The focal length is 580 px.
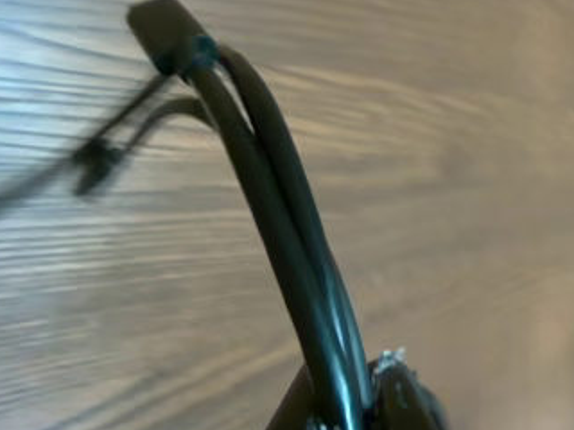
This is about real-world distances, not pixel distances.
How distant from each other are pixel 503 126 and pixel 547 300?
7.57 inches

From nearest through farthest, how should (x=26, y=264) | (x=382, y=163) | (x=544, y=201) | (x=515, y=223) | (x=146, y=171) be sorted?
(x=26, y=264) < (x=146, y=171) < (x=382, y=163) < (x=515, y=223) < (x=544, y=201)

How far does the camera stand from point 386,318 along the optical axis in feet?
1.357

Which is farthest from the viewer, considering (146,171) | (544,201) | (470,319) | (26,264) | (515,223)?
(544,201)

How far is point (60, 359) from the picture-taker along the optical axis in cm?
27.7

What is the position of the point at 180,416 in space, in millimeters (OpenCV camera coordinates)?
(-53, 103, 314)

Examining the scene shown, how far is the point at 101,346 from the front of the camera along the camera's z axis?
28.8 centimetres

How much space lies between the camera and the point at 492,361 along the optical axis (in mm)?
505

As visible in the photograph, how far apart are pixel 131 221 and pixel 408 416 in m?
0.241

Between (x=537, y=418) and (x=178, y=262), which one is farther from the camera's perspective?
(x=537, y=418)

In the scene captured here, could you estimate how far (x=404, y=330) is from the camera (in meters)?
0.427

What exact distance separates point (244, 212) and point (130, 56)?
102 millimetres

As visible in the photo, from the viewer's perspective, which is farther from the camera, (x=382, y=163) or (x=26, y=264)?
(x=382, y=163)

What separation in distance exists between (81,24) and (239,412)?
21.8cm

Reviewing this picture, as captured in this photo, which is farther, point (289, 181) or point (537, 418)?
point (537, 418)

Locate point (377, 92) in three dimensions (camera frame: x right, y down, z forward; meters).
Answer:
(0.065, -0.087, 0.405)

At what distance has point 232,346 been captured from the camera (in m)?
0.333

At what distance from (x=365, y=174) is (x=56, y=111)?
20.1 cm

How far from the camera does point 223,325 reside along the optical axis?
1.080ft

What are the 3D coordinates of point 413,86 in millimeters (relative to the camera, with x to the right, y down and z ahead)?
(96, -97, 430)

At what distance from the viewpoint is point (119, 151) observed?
0.291 meters

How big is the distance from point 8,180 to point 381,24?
264 millimetres

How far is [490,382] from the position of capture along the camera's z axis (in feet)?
1.649
